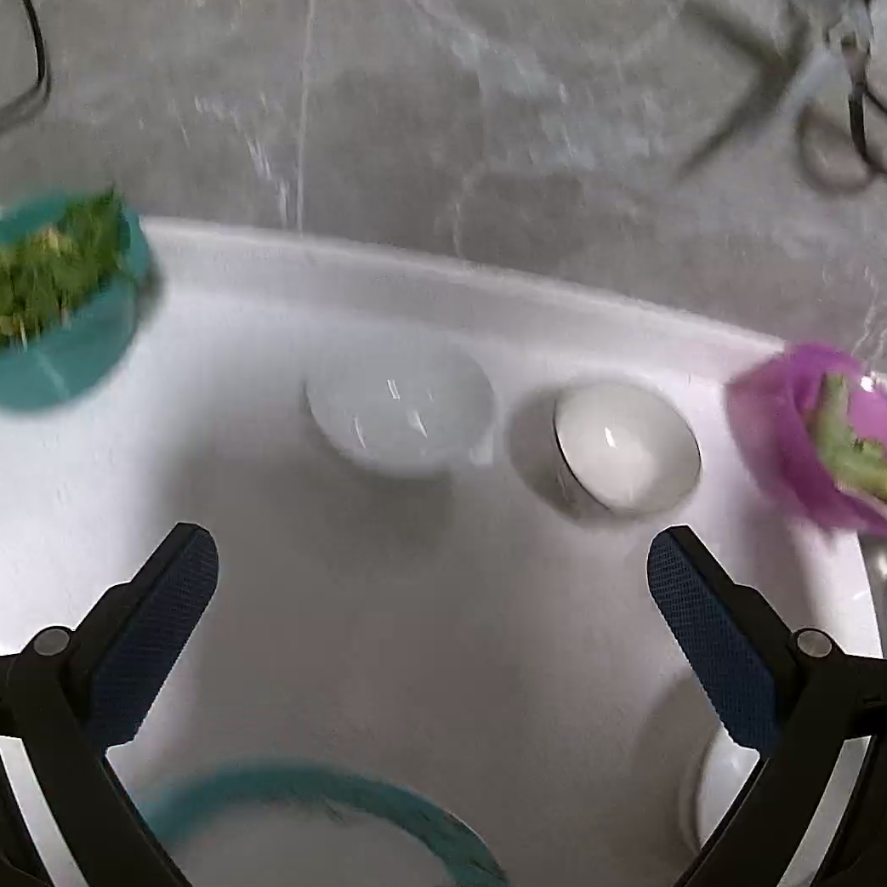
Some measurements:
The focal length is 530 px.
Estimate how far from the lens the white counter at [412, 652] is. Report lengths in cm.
25.8 cm
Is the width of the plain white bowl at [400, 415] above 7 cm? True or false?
true
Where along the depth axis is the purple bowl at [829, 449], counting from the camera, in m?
0.342 m
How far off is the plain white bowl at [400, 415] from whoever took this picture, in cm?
36.2 cm
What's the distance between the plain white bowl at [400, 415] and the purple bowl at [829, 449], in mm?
348 mm
